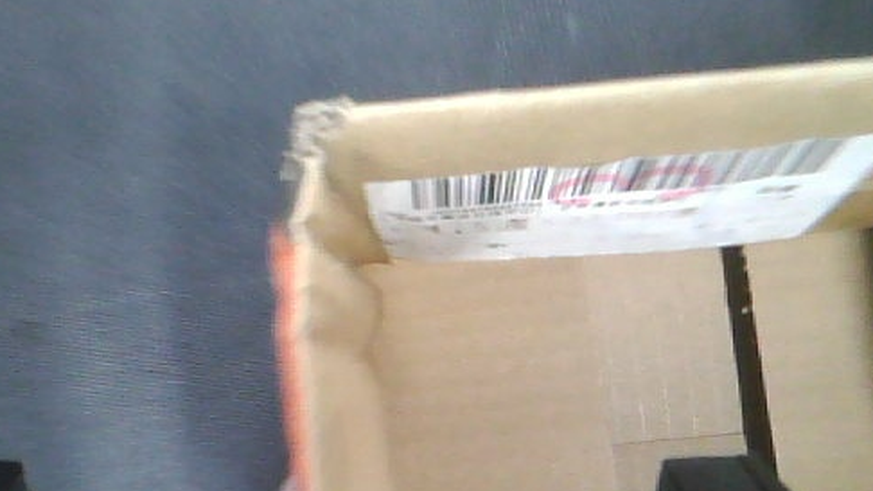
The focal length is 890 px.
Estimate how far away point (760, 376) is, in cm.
29.9
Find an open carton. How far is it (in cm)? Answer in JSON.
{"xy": [534, 410], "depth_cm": 30.4}
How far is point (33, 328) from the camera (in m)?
0.309
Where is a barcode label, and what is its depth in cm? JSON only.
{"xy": [624, 193], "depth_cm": 17.9}
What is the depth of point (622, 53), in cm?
30.0
